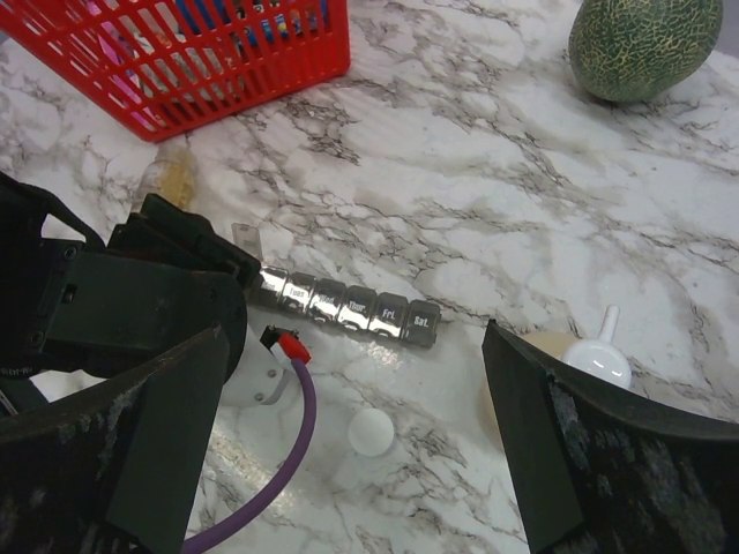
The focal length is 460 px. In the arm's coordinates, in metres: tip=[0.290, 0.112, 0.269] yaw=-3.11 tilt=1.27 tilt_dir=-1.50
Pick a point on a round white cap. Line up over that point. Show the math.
Round white cap: pixel (371, 427)
Going straight down, the gripper lands at: (404, 417)
Offset right in the image ≈ -0.028 m
Offset up in the image ≈ -0.007 m
Image right, in the arm's axes = (cos(yaw), sin(yaw)) = (cos(-3.11), sin(-3.11)) = (-1.000, -0.032)
Image up, in the arm's axes = (-sin(yaw), cos(yaw)) = (0.032, -1.000)
Move = offset right × image right + offset up × image up = -0.028 × (-1.000, -0.032) + (-0.007) × (0.032, -1.000) = (0.028, 0.008) m
Goal = tip + move = (0.290, 0.112) + (0.028, 0.008) = (0.318, 0.120) m
Distance to move = √(0.028² + 0.008²) = 0.029 m
Lined up to begin with (within 0.02 m)? 0.029 ≥ 0.02, so no
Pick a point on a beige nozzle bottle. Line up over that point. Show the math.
Beige nozzle bottle: pixel (168, 178)
Going straight down, the gripper lands at: (404, 417)
Offset right in the image ≈ -0.225 m
Offset up in the image ≈ 0.231 m
Image right, in the arm's axes = (cos(yaw), sin(yaw)) = (cos(-3.11), sin(-3.11)) = (-1.000, -0.032)
Image up, in the arm's axes = (-sin(yaw), cos(yaw)) = (0.032, -1.000)
Move = offset right × image right + offset up × image up = -0.225 × (-1.000, -0.032) + 0.231 × (0.032, -1.000) = (0.232, -0.224) m
Goal = tip + move = (0.290, 0.112) + (0.232, -0.224) = (0.522, -0.112) m
Distance to move = √(0.232² + (-0.224)²) = 0.322 m
Lined up to begin with (within 0.02 m)? 0.322 ≥ 0.02, so no
